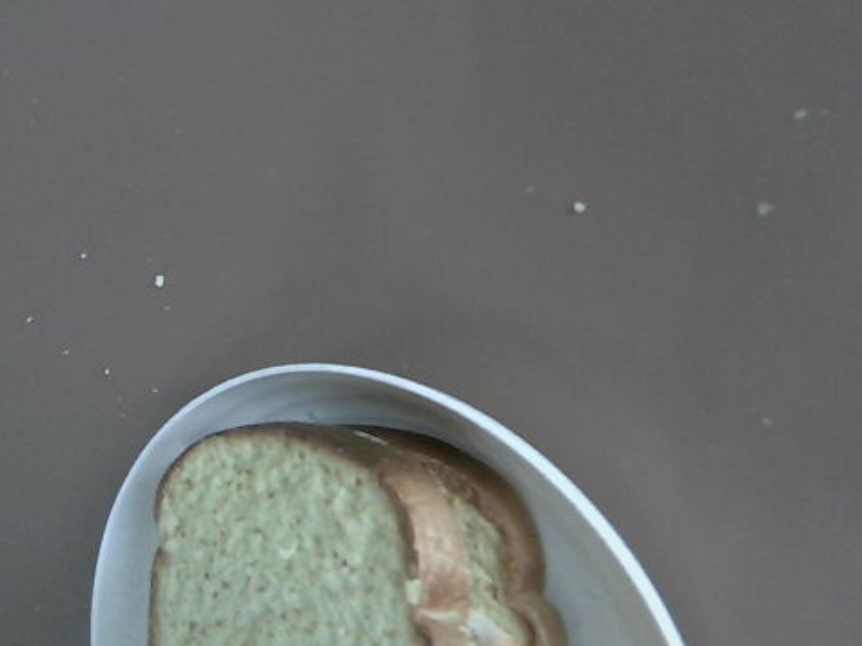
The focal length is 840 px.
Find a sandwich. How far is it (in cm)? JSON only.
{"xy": [340, 563], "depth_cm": 20.3}
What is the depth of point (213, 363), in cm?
28.3
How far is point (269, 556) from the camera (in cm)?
21.4
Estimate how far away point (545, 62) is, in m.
0.22
